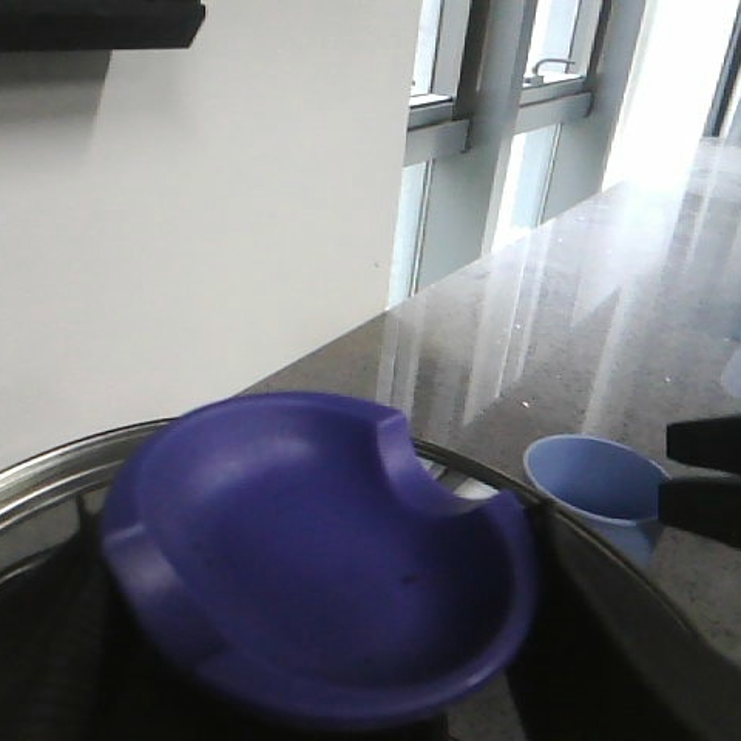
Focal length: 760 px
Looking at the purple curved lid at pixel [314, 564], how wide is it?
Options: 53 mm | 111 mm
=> 53 mm
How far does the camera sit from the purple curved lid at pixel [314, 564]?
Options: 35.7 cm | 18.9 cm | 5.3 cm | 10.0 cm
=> 10.0 cm
